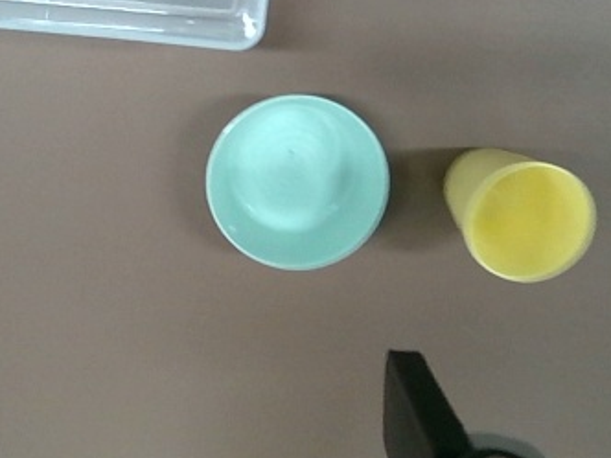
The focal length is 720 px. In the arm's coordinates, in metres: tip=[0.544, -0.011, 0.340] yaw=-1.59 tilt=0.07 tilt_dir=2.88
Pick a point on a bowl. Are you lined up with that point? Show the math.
Bowl: at (295, 183)
Spot straight below the gripper: (220, 141)
Error right in the image ≈ 0.053 m
Error up in the image ≈ -0.035 m
Image right, in the arm's axes = (cos(yaw), sin(yaw)) = (cos(-1.59), sin(-1.59)) = (-0.019, -1.000)
Image up, in the arm's axes = (-sin(yaw), cos(yaw)) = (1.000, -0.019)
Move = error right × image right + error up × image up = 0.053 × (-0.019, -1.000) + (-0.035) × (1.000, -0.019) = (-0.036, -0.052) m
Target = tip + move = (0.544, -0.011) + (-0.036, -0.052) = (0.508, -0.063) m
Distance to move = √((-0.036)² + (-0.052)²) = 0.063 m
Lined up (within 0.02 m)? 0.063 ≥ 0.02, so no
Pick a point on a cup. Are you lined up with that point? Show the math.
Cup: at (519, 214)
Spot straight below the gripper: (220, 141)
Error right in the image ≈ 0.204 m
Error up in the image ≈ -0.052 m
Image right, in the arm's axes = (cos(yaw), sin(yaw)) = (cos(-1.59), sin(-1.59)) = (-0.019, -1.000)
Image up, in the arm's axes = (-sin(yaw), cos(yaw)) = (1.000, -0.019)
Move = error right × image right + error up × image up = 0.204 × (-0.019, -1.000) + (-0.052) × (1.000, -0.019) = (-0.056, -0.203) m
Target = tip + move = (0.544, -0.011) + (-0.056, -0.203) = (0.488, -0.214) m
Distance to move = √((-0.056)² + (-0.203)²) = 0.211 m
Lined up (within 0.02 m)? 0.211 ≥ 0.02, so no
